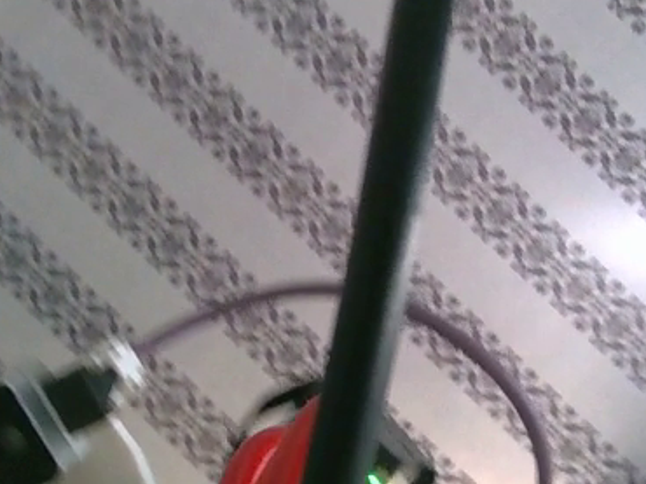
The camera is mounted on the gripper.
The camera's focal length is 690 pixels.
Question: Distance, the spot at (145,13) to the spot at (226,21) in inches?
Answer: 3.5 inches

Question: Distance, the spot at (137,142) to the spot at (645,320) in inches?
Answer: 23.2 inches

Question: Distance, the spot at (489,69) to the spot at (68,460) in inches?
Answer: 25.2 inches

